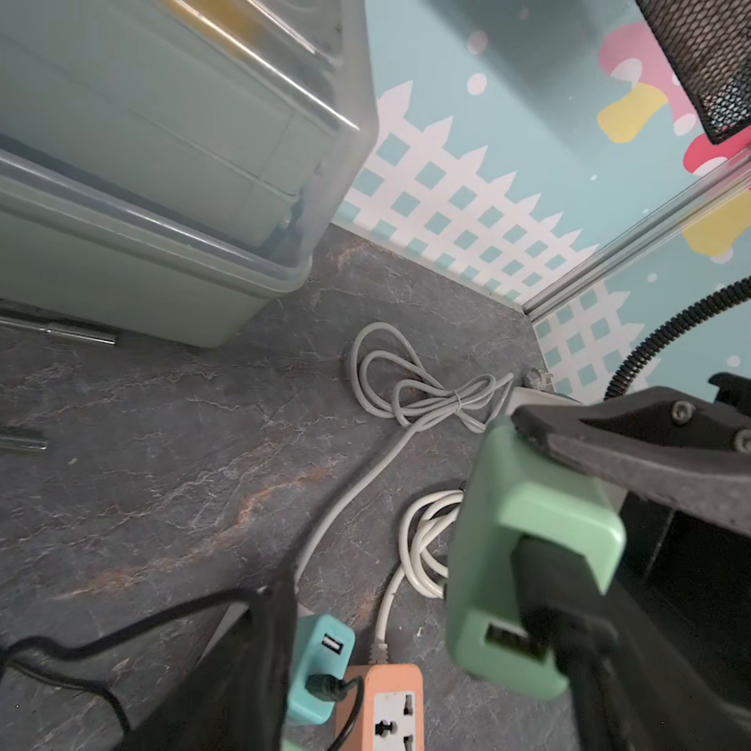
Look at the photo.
How do I reposition the tool tip sideways and up or down so it's aimed at the green adapter located at 530,496?
Go 19 mm to the right and 30 mm up.
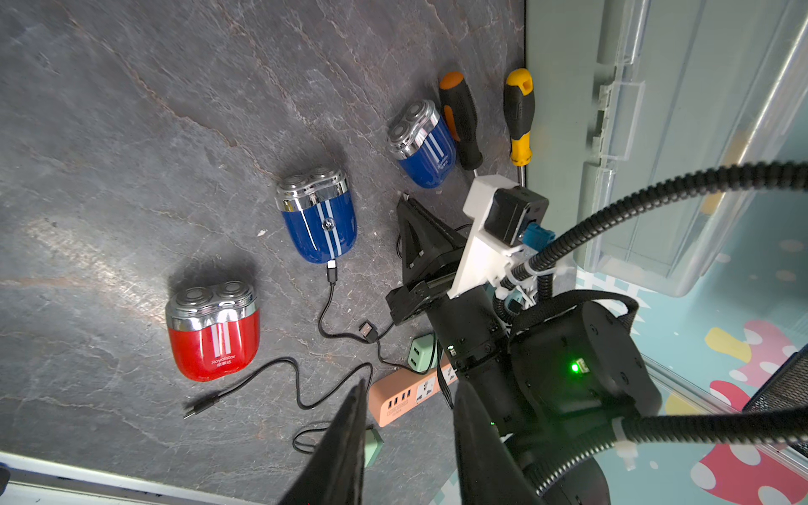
How do I reposition the tool tip sideways and up or down so it's aimed at the white strip located at 326,200?
Go 61 mm to the left and 20 mm up.
